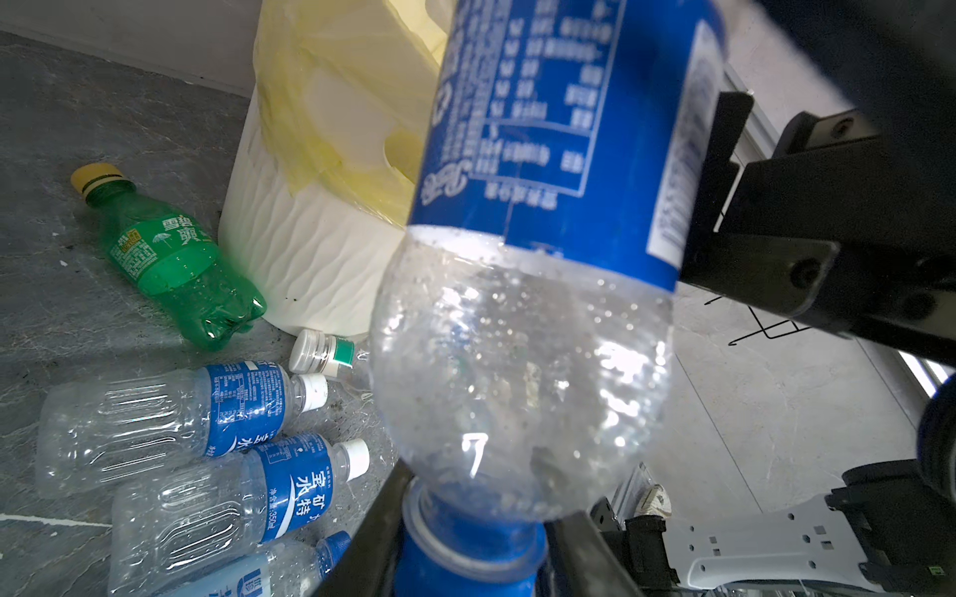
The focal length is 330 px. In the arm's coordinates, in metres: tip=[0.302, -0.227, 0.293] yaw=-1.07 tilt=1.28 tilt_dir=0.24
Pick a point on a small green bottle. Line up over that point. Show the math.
Small green bottle: pixel (154, 241)
Where the gripper would land: (250, 547)
Error right in the picture ≈ -0.138 m
Error up in the picture ≈ 0.168 m
Picture right, in the arm's axes = (cos(yaw), sin(yaw)) = (cos(-1.07), sin(-1.07)) = (0.480, -0.877)
Picture up, in the arm's axes = (-sin(yaw), cos(yaw)) = (0.877, 0.480)
Move = error right × picture right + error up × picture up = -0.138 × (0.480, -0.877) + 0.168 × (0.877, 0.480) = (0.081, 0.202) m
Target = tip + move = (0.302, -0.227) + (0.081, 0.202) = (0.383, -0.025) m
Length of the move = √(0.081² + 0.202²) = 0.218 m
Already lined up (within 0.02 m)? 0.218 ≥ 0.02, so no
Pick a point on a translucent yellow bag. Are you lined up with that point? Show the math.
Translucent yellow bag: pixel (346, 60)
Where the gripper would land: (250, 547)
Error right in the picture ≈ -0.078 m (measured parallel to the ground, though from here the point appears right of the landing spot)
Error up in the picture ≈ 0.158 m
Picture right, in the arm's axes = (cos(yaw), sin(yaw)) = (cos(-1.07), sin(-1.07)) = (0.480, -0.877)
Picture up, in the arm's axes = (-sin(yaw), cos(yaw)) = (0.877, 0.480)
Move = error right × picture right + error up × picture up = -0.078 × (0.480, -0.877) + 0.158 × (0.877, 0.480) = (0.101, 0.144) m
Target = tip + move = (0.302, -0.227) + (0.101, 0.144) = (0.403, -0.083) m
Length of the move = √(0.101² + 0.144²) = 0.176 m
Lined up (within 0.02 m)? 0.176 ≥ 0.02, so no
